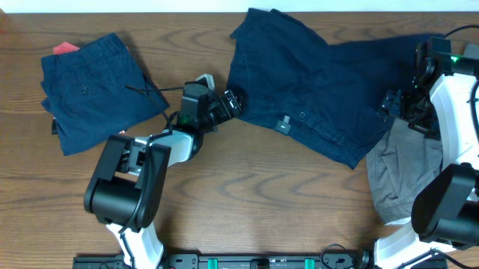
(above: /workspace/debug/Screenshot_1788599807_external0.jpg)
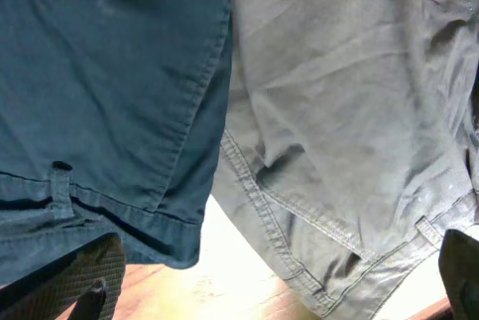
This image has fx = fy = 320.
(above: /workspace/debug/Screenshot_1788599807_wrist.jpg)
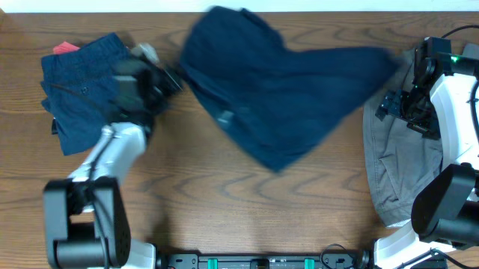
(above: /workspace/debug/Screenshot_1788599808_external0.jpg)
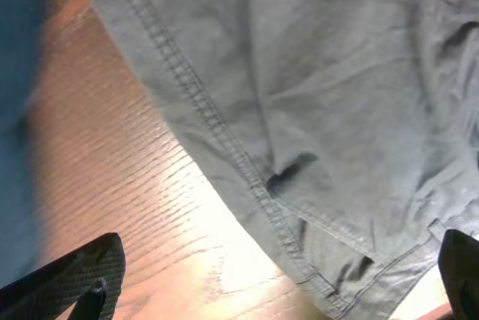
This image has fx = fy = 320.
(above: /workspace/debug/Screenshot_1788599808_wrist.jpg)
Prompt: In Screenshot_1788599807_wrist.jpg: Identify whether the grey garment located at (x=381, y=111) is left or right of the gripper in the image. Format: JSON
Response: {"answer": "right"}

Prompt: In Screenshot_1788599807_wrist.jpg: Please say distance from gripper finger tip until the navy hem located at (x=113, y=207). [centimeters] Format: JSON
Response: {"answer_cm": 15.7}

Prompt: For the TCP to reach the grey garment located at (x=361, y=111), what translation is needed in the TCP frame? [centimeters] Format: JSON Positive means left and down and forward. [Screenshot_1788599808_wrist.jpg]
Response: {"left_cm": -5.2, "down_cm": -0.3, "forward_cm": 12.2}

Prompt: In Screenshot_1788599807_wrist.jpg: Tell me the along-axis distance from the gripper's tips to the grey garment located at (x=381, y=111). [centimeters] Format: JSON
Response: {"answer_cm": 12.9}

